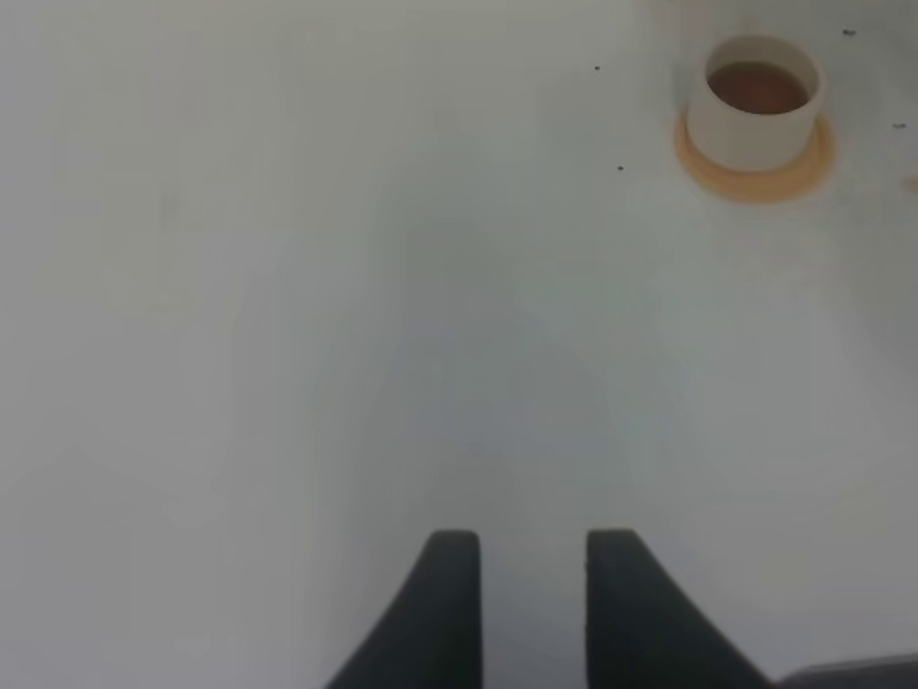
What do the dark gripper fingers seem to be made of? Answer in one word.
Plastic
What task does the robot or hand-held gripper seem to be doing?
The gripper seems to be getting ready to reach for something on the pale surface.
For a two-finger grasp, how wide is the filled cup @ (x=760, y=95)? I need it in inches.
about 2.2 inches
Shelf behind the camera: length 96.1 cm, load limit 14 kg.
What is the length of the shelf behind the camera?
The shelf behind the camera is 96.1 cm long.
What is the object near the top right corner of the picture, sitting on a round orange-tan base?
A pale cup with brown contents
